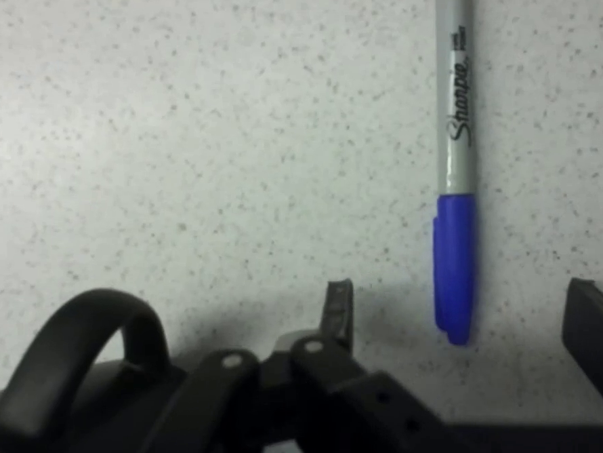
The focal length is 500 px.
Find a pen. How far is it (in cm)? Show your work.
Pixel: (456, 163)
Opposite edges: (438, 171), (475, 171)
Size in pixels = 475 − 438 = 37 px
True size ≈ 1.3 cm
Depth = focal length × true size / size in pixels = 500 × 1.3 / 37 = 17.6 cm
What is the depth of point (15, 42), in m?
0.193
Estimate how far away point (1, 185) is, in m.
0.198
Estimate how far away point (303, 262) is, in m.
0.185
